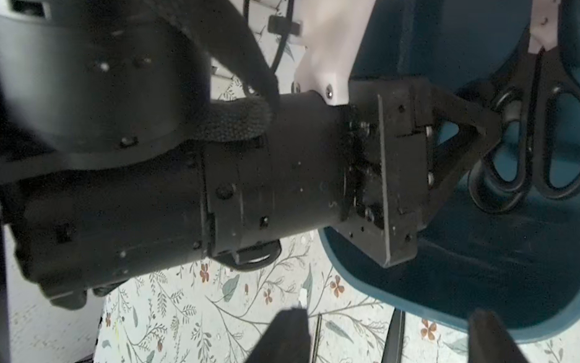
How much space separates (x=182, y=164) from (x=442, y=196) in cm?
11.7

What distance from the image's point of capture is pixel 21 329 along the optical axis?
2.426 feet

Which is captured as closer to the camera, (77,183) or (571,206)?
(77,183)

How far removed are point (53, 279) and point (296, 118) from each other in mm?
87

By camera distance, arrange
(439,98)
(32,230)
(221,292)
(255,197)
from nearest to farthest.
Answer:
1. (32,230)
2. (255,197)
3. (439,98)
4. (221,292)

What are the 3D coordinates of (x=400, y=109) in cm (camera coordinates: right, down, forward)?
(4.3, -2.6, 15.4)

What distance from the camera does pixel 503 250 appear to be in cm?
23.3

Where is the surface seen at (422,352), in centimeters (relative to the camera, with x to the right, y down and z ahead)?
(8.7, 10.1, 27.7)

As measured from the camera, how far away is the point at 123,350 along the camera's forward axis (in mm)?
634

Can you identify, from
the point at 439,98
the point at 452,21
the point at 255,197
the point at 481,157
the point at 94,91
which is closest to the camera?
the point at 94,91

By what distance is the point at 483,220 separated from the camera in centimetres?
24.5

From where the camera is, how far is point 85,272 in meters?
0.150

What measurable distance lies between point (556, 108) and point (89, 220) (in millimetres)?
219

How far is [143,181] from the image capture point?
0.147 metres

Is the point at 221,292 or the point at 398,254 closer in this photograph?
the point at 398,254

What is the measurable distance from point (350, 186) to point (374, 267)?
8.2 cm

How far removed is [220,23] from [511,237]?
0.202m

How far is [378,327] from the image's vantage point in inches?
12.06

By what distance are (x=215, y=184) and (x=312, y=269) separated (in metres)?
0.222

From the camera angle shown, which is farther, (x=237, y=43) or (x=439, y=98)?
(x=439, y=98)

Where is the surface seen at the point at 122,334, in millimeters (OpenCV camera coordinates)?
(-204, 175, 642)

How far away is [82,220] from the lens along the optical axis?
0.471ft

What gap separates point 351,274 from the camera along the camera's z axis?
0.784ft
